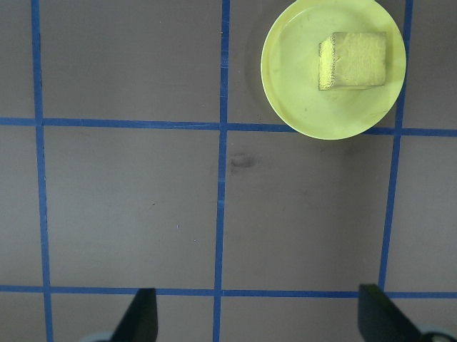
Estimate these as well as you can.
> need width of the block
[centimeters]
It's about 7.8 centimeters across.
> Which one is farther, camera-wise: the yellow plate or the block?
That's the yellow plate.
